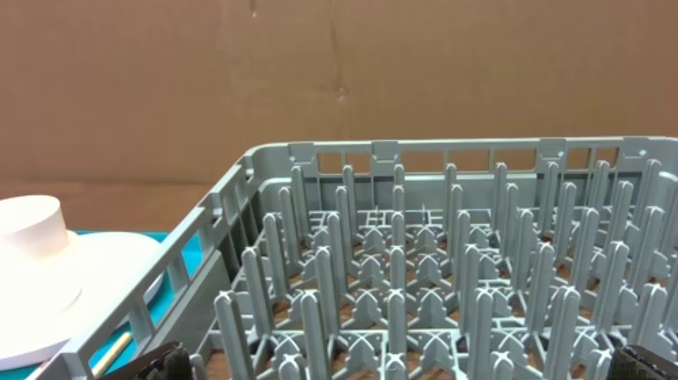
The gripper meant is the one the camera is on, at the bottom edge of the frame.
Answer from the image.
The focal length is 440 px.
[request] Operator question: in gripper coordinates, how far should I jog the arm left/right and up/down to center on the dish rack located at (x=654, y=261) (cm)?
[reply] 23.8 right, 14.9 down
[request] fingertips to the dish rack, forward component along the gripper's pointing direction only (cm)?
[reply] 28.6
